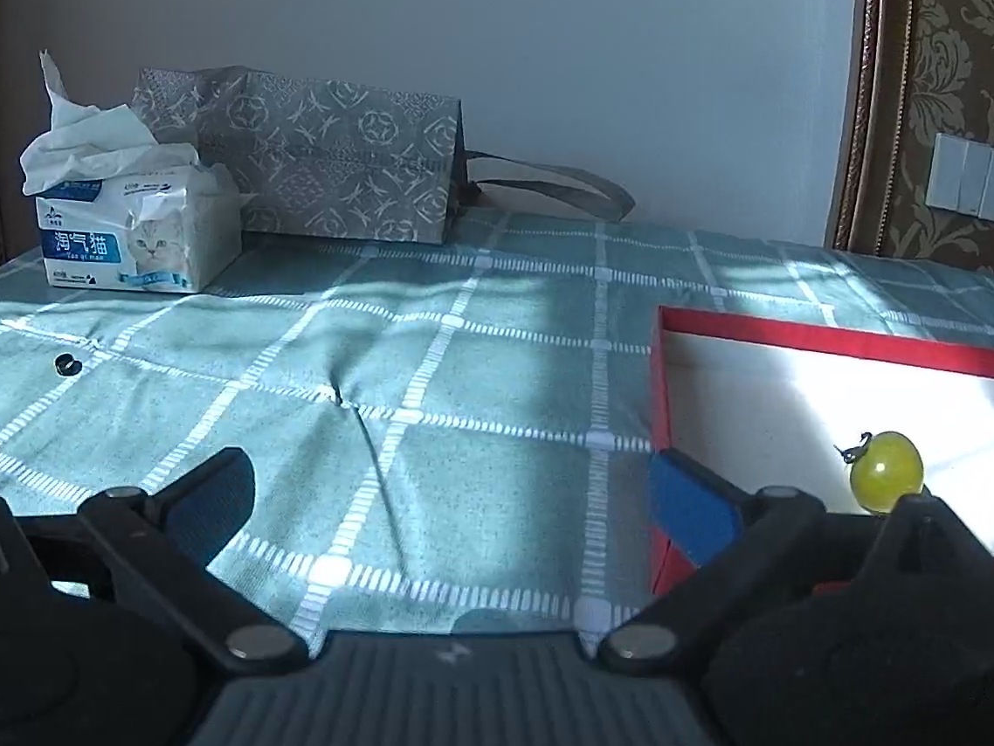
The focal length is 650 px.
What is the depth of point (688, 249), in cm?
55.5
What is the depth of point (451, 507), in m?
0.245
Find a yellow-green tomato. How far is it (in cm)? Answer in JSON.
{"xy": [888, 469], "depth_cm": 21.9}
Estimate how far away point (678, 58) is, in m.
0.681
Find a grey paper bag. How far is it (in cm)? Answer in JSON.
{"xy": [334, 158], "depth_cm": 51.1}
